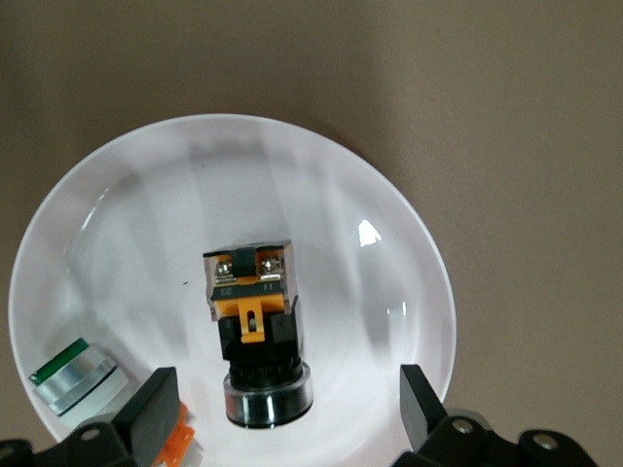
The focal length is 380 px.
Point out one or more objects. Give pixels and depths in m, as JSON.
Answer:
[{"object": "pink plate", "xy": [320, 195], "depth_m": 0.158}, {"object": "orange switch", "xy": [255, 326], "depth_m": 0.135}]

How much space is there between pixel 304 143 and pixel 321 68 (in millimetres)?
33

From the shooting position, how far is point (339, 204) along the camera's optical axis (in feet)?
0.52

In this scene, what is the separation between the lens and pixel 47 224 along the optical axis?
15.0cm

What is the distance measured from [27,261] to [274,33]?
0.14m

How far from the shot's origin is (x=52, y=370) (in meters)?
0.15

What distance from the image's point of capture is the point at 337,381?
17.7 centimetres

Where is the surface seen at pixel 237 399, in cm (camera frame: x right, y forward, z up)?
(-2.8, 13.7, -6.0)

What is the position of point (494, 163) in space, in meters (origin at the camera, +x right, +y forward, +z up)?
(0.076, 0.158, 0.030)

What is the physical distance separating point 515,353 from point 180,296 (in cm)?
15.8

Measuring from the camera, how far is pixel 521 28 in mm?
147

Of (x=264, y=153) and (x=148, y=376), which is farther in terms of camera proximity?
(x=148, y=376)

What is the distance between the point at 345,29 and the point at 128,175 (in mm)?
105

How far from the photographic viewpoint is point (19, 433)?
18.9 centimetres

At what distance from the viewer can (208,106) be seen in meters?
0.15

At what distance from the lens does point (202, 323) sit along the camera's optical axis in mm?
173

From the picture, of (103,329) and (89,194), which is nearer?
(89,194)
